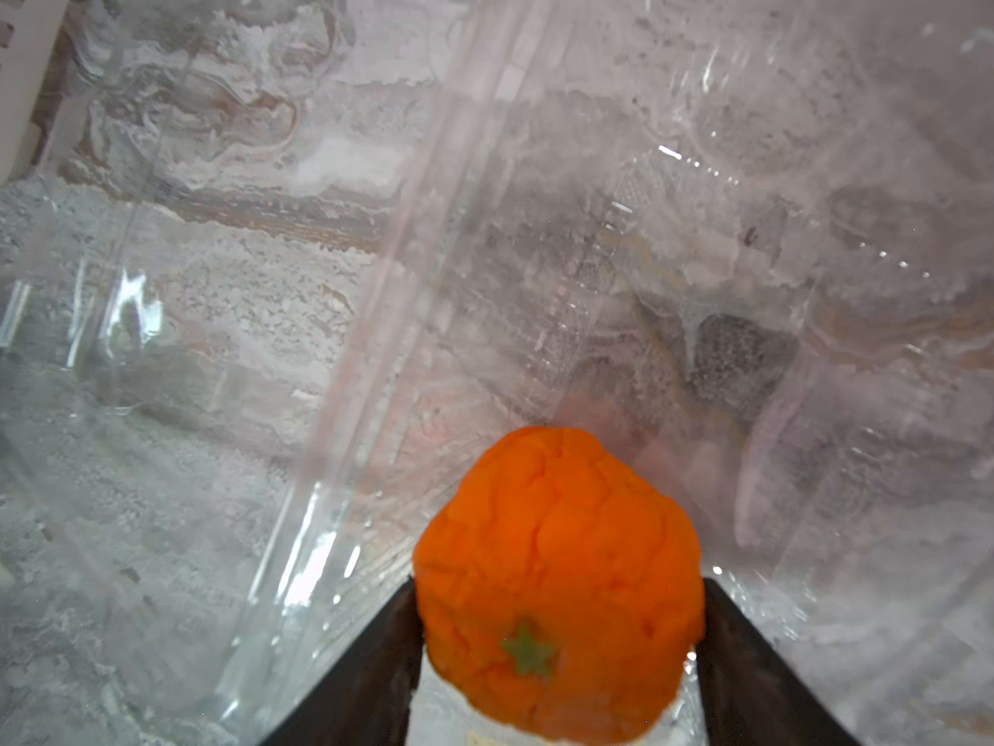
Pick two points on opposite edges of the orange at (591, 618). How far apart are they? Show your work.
Physical size ≈ 5.4 cm
Endpoints: (448, 503), (678, 688)
Size in pixels = √((678 - 448)² + (688 - 503)²) = 295 px
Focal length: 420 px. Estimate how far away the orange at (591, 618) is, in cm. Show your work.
Depth = focal length × physical size / size in pixels = 420 × 5.4 / 295 = 7.7 cm
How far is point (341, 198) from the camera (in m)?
0.129
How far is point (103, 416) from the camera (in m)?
0.144
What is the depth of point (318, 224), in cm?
13.0
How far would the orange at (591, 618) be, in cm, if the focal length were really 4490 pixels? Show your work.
Depth = focal length × physical size / size in pixels = 4490 × 5.4 / 295 = 82.2 cm
